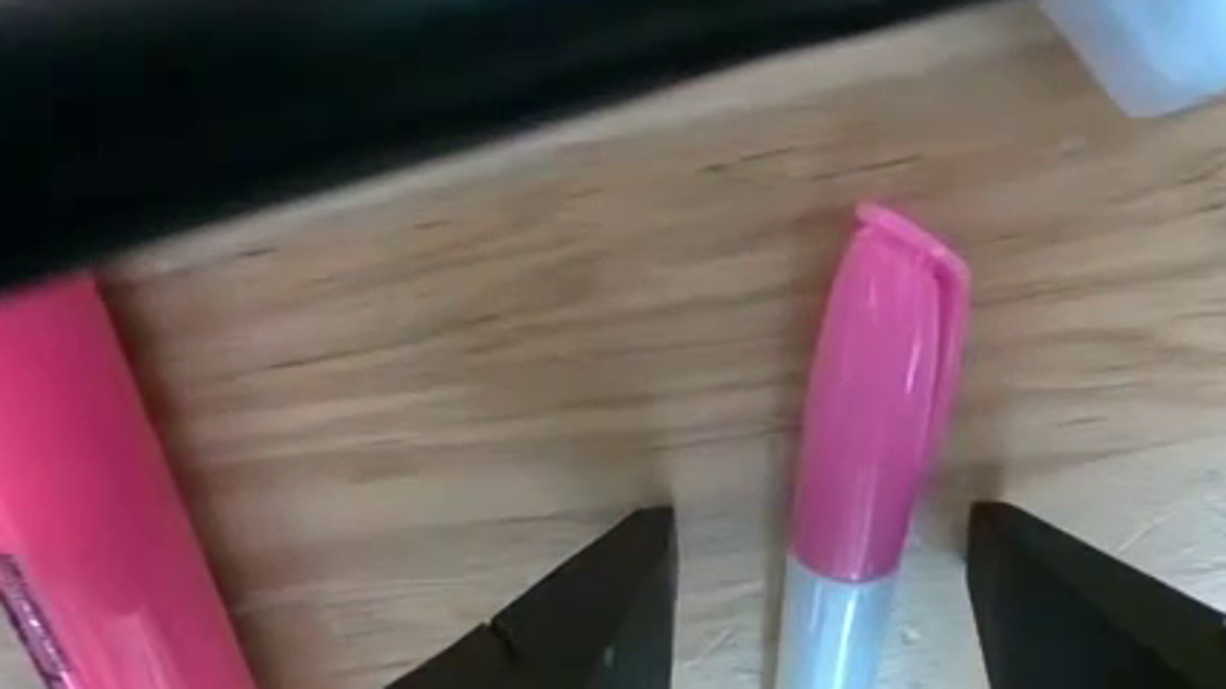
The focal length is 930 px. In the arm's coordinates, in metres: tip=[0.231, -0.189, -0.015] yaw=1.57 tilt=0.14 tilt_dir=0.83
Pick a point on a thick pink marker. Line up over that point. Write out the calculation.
Thick pink marker: pixel (4, 383)
Spot straight below the gripper: (832, 553)
Error right in the picture ≈ -0.076 m
Error up in the picture ≈ 0.031 m
Picture right, in the arm's axes = (cos(yaw), sin(yaw)) = (cos(1.57), sin(1.57)) = (0.001, 1.000)
Picture up, in the arm's axes = (-sin(yaw), cos(yaw)) = (-1.000, 0.001)
Move = error right × picture right + error up × picture up = -0.076 × (0.001, 1.000) + 0.031 × (-1.000, 0.001) = (-0.031, -0.076) m
Goal = tip + move = (0.231, -0.189) + (-0.031, -0.076) = (0.200, -0.265) m
Distance to move = √((-0.031)² + (-0.076)²) = 0.082 m
Lined up before moving (within 0.02 m)? 0.082 ≥ 0.02, so no
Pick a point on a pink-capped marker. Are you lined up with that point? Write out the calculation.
Pink-capped marker: pixel (891, 343)
Spot straight below the gripper: (832, 553)
Error right in the picture ≈ 0.003 m
Error up in the picture ≈ 0.029 m
Picture right, in the arm's axes = (cos(yaw), sin(yaw)) = (cos(1.57), sin(1.57)) = (0.001, 1.000)
Picture up, in the arm's axes = (-sin(yaw), cos(yaw)) = (-1.000, 0.001)
Move = error right × picture right + error up × picture up = 0.003 × (0.001, 1.000) + 0.029 × (-1.000, 0.001) = (-0.029, 0.003) m
Goal = tip + move = (0.231, -0.189) + (-0.029, 0.003) = (0.202, -0.186) m
Distance to move = √((-0.029)² + 0.003²) = 0.029 m
Lined up (within 0.02 m)? 0.029 ≥ 0.02, so no
